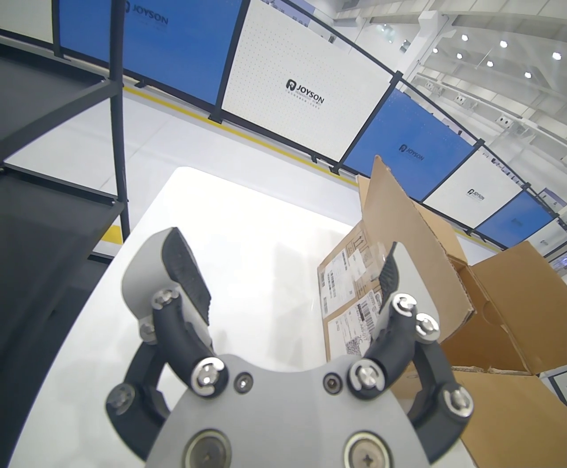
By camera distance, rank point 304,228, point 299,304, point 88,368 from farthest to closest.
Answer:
point 304,228 → point 299,304 → point 88,368

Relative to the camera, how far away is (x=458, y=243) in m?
0.485

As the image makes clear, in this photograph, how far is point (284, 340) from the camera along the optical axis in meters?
0.337

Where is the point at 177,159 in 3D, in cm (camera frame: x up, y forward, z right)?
(54.8, 152.1, -81.5)

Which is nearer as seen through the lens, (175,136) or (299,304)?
(299,304)

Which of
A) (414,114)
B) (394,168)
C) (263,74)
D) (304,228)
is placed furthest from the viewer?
(394,168)

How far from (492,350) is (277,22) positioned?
7.898 feet

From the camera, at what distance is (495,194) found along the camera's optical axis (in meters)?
2.960

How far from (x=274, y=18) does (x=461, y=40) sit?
465.9cm

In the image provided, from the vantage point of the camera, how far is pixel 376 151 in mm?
2513

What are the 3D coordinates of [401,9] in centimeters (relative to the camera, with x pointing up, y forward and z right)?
(494.5, 415.7, 245.4)

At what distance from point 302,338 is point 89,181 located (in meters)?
1.396

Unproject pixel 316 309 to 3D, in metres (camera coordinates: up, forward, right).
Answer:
(-0.144, 0.405, 0.053)

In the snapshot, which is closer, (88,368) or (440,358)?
(440,358)

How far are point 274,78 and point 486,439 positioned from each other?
246.0 centimetres

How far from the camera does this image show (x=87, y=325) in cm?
23.8

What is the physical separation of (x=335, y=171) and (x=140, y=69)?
222.9 cm

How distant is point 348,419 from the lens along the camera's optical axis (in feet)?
0.175

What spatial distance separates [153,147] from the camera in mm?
1488

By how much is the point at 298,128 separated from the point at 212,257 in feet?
7.430

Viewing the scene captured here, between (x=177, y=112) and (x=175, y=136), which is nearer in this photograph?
(x=175, y=136)

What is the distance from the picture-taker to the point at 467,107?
413.8 cm

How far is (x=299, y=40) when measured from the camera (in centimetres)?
175.3
